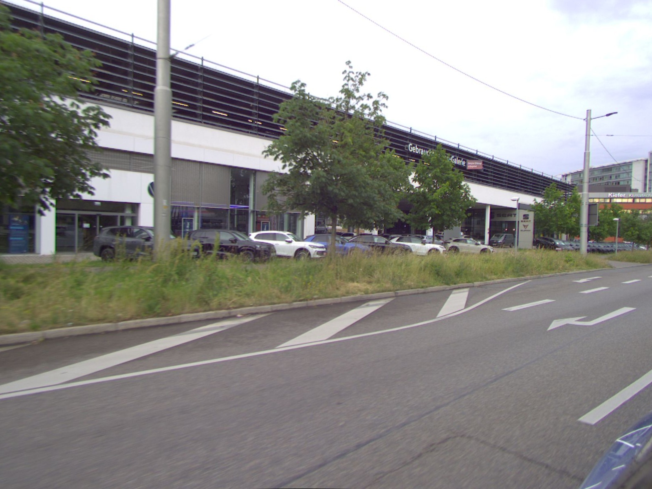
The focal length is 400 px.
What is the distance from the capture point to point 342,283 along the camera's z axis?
39.3 feet

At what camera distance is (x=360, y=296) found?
11032 millimetres

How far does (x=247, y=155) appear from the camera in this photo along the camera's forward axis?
29652mm

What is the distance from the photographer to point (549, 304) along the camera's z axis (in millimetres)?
10720

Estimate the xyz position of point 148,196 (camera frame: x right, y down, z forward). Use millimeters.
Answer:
(-11071, -2866, 24667)

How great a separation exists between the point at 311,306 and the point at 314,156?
477 cm

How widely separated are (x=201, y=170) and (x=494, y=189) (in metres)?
46.6

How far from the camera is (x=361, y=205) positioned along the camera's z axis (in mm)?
13297

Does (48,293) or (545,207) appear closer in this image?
(48,293)

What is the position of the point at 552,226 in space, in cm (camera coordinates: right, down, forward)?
(2947, -225, 5439)

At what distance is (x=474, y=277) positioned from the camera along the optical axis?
53.1 feet

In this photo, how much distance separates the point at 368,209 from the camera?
13088 millimetres

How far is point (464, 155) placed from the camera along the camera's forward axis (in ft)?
191

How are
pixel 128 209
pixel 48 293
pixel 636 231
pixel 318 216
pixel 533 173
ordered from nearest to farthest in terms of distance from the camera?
pixel 48 293 < pixel 318 216 < pixel 128 209 < pixel 636 231 < pixel 533 173

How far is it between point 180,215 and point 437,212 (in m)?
20.6

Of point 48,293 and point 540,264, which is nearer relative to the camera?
point 48,293

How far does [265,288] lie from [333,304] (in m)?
1.73

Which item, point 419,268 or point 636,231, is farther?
point 636,231

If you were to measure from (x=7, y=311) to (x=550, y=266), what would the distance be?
24099 mm

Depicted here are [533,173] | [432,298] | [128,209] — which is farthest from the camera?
[533,173]

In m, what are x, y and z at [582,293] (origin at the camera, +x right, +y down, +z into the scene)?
(8.23, 1.51, 13.50)

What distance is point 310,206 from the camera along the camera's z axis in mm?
13651

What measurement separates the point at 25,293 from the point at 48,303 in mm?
1135
